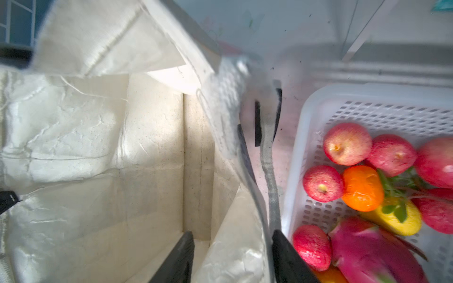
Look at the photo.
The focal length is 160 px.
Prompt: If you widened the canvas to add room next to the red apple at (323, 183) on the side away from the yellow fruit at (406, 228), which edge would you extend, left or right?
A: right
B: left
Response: B

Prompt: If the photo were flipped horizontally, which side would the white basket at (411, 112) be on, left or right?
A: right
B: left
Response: B

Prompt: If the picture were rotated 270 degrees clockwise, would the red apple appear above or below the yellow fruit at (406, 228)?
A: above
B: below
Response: B

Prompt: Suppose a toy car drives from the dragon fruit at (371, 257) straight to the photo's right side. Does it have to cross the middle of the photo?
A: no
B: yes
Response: A

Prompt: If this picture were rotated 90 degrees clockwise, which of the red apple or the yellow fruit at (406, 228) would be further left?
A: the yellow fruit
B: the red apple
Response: A

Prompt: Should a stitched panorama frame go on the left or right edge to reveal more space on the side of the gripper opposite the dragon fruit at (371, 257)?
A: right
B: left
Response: B

